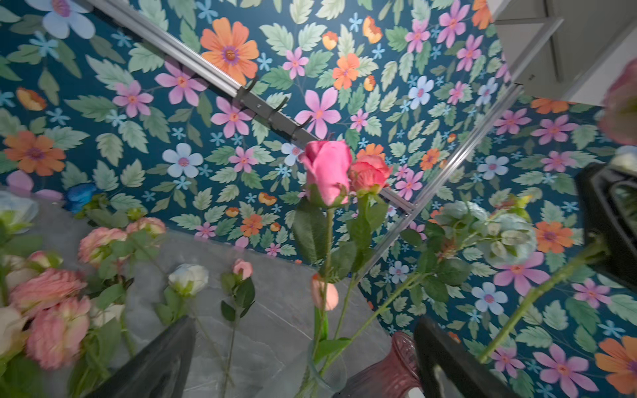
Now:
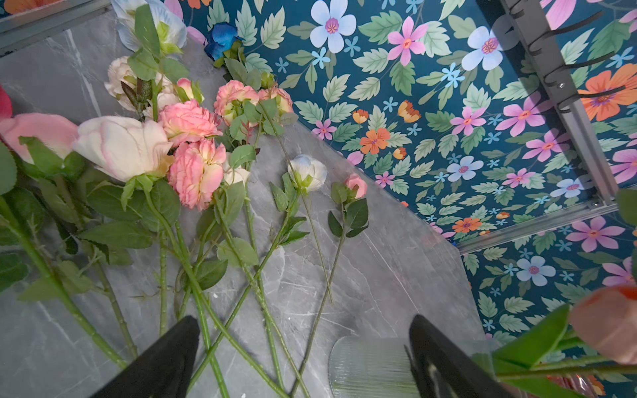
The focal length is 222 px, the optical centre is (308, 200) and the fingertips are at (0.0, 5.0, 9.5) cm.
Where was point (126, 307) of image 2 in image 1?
out of view
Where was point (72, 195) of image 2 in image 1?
out of view
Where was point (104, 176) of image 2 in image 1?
out of view
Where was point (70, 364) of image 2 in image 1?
out of view
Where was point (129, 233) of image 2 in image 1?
out of view
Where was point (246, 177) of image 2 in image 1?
[120, 311]
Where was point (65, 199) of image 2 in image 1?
out of view
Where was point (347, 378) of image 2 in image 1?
out of view
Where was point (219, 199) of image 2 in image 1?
[90, 344]
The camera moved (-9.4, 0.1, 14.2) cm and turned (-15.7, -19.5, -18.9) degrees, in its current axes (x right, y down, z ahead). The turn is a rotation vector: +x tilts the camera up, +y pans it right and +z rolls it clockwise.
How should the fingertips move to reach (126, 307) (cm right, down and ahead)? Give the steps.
Match in image 1: out of view, so can't triangulate
Depth by eye: about 21.4 cm
Right of the camera: about -17.5 cm
Down from the camera: about 9.7 cm
Offset = (right, down, depth) - fingertips = (-17.5, 9.7, 21.4) - (0.0, 5.0, 9.5) = (-17.5, 4.7, 11.9) cm
Is that point where the fingertips would close? no
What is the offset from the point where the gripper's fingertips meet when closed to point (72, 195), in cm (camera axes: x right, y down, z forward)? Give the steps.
Match in image 1: out of view, so can't triangulate
Depth by eye: about 20.6 cm
Right of the camera = (x - centre x) * depth / focal length = (72 - 308) * 20.6 / 222 = -21.9 cm
Down from the camera = (y - centre y) * depth / focal length = (195 - 200) * 20.6 / 222 = -0.5 cm
Offset = (right, down, depth) - fingertips = (-21.9, -0.5, 20.6) - (0.0, 5.0, 9.5) = (-21.9, -5.5, 11.1) cm
Is that point where the fingertips would close? no
